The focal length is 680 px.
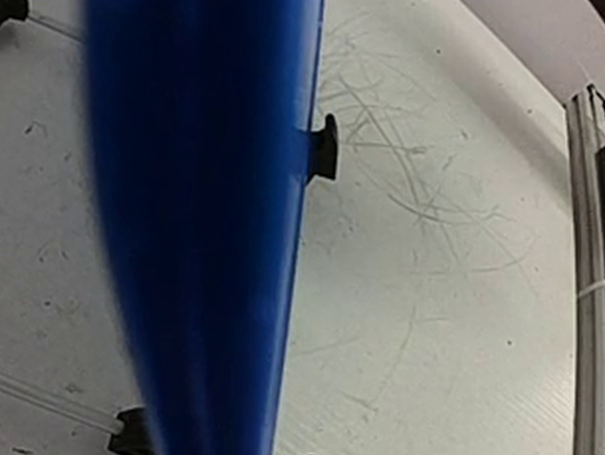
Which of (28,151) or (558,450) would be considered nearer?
(28,151)

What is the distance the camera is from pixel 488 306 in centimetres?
37.9

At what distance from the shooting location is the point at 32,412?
0.190 metres

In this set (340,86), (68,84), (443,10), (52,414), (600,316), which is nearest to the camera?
(52,414)

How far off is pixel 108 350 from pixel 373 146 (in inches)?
8.59

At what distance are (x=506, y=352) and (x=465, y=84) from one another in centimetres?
23.9

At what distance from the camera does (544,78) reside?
27.11 inches

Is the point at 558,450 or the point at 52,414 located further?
the point at 558,450

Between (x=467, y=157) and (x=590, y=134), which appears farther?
(x=590, y=134)

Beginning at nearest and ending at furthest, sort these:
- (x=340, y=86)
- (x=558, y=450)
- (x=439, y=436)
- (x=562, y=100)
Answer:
(x=439, y=436) < (x=558, y=450) < (x=340, y=86) < (x=562, y=100)

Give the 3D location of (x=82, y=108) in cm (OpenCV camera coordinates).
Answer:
(-8.9, -4.8, 26.0)

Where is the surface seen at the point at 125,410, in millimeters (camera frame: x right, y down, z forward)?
(-57, 60, 211)

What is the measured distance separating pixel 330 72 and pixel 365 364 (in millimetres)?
185

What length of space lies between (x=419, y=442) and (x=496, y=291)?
0.135 meters

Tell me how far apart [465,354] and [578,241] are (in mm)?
226

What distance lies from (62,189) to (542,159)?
0.428 metres

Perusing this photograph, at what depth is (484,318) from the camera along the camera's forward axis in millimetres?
370

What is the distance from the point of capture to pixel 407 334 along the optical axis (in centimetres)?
32.1

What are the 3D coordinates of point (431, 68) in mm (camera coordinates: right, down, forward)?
(99, -119, 497)

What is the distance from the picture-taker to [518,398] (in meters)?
0.353

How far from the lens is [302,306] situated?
285 mm

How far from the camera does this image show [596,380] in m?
0.409

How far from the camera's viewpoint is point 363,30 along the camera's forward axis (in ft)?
1.508
